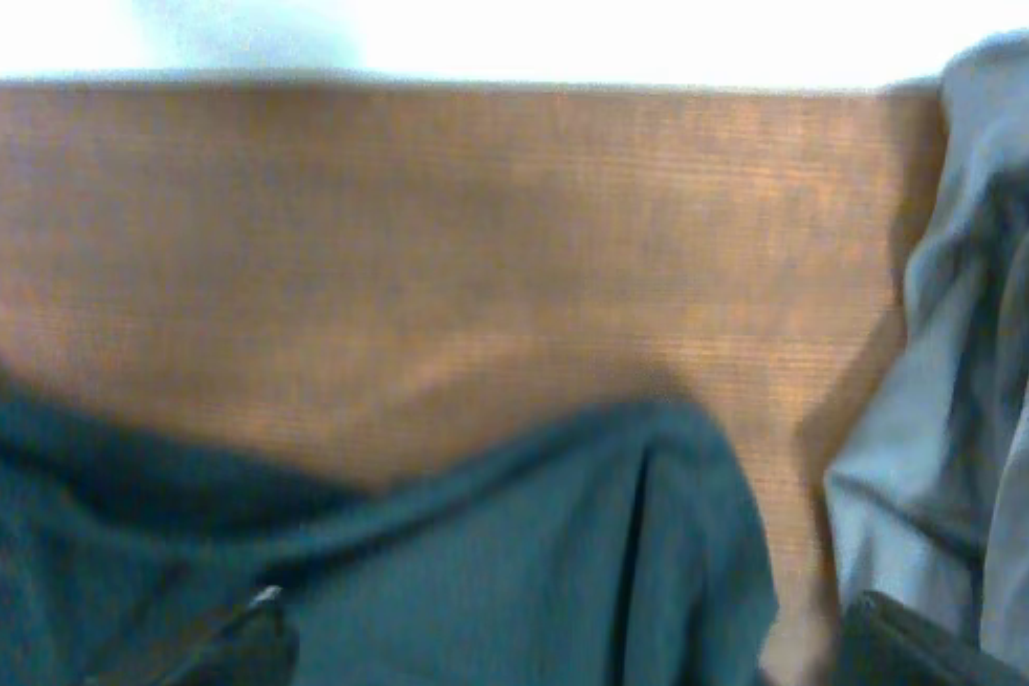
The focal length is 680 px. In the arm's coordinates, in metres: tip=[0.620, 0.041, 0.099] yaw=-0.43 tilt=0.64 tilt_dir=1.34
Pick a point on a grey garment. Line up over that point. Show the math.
Grey garment: at (994, 483)
Where the gripper would land: (609, 571)
Error right in the image ~ 0.092 m
Error up in the image ~ 0.022 m
Image right, in the arm's axes = (cos(yaw), sin(yaw)) = (cos(-0.43), sin(-0.43)) = (0.909, -0.417)
Image up, in the arm's axes = (-sin(yaw), cos(yaw)) = (0.417, 0.909)
Move = error right * image right + error up * image up = 0.092 * (0.909, -0.417) + 0.022 * (0.417, 0.909) = (0.093, -0.018) m
New position = tip + move = (0.620, 0.041) + (0.093, -0.018) = (0.713, 0.023) m
Distance to move = sqrt(0.093**2 + (-0.018)**2) = 0.095 m
Lined up before the move (within 0.02 m)? 0.095 >= 0.02, so no
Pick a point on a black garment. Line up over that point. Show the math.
Black garment: at (529, 601)
Where the gripper would land: (609, 571)
Error right in the image ~ -0.021 m
Error up in the image ~ -0.009 m
Image right, in the arm's axes = (cos(yaw), sin(yaw)) = (cos(-0.43), sin(-0.43)) = (0.909, -0.417)
Image up, in the arm's axes = (-sin(yaw), cos(yaw)) = (0.417, 0.909)
Move = error right * image right + error up * image up = -0.021 * (0.909, -0.417) + (-0.009) * (0.417, 0.909) = (-0.023, 0.001) m
New position = tip + move = (0.620, 0.041) + (-0.023, 0.001) = (0.597, 0.042) m
Distance to move = sqrt((-0.023)**2 + 0.001**2) = 0.023 m
Lined up before the move (within 0.02 m)? 0.023 >= 0.02, so no
